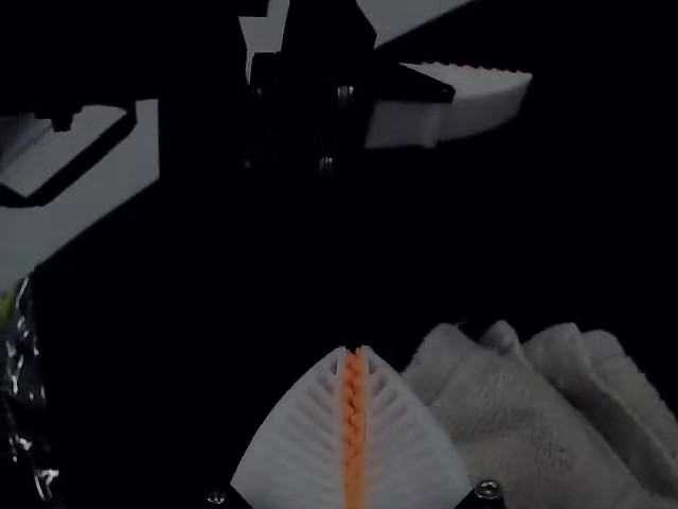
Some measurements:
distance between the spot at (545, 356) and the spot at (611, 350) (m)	0.03
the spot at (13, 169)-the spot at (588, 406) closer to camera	spot at (588, 406)
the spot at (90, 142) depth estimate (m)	0.49
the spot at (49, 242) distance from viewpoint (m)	0.42
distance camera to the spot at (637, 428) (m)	0.16
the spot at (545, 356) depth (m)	0.18
